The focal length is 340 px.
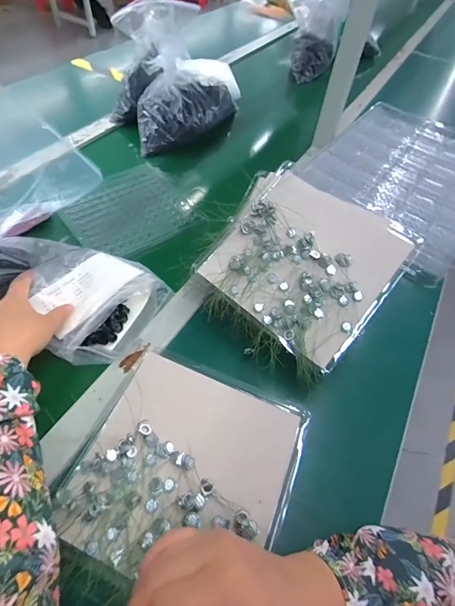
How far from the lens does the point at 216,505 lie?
0.317 m

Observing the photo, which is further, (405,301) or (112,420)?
(405,301)

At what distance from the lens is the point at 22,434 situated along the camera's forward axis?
274mm

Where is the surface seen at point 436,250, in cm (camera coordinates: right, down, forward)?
(33.6, -8.5, 54.4)

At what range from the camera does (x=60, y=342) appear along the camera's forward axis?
0.408m

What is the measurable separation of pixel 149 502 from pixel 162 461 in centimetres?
3.6

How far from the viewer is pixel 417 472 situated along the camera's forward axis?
49.42 inches

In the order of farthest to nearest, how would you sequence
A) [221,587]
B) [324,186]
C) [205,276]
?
[324,186]
[205,276]
[221,587]

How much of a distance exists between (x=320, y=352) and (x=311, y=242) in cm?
13.7

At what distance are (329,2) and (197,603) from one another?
130.6 centimetres

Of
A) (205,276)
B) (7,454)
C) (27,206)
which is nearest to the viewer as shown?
(7,454)

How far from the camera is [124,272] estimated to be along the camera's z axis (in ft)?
1.549

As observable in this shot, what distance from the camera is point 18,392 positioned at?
0.283m

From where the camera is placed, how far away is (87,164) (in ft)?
1.943

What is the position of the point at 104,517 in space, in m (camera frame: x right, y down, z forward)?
(-0.111, 0.195, 0.305)

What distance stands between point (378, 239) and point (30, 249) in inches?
19.53

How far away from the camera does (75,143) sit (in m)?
0.729

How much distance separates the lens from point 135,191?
634mm

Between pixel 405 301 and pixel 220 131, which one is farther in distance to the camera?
pixel 220 131

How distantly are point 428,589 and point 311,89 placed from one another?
1.152 meters

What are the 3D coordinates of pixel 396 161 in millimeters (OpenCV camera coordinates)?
(353, -296, 706)

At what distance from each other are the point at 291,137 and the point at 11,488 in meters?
1.202

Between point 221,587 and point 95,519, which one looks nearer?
point 221,587
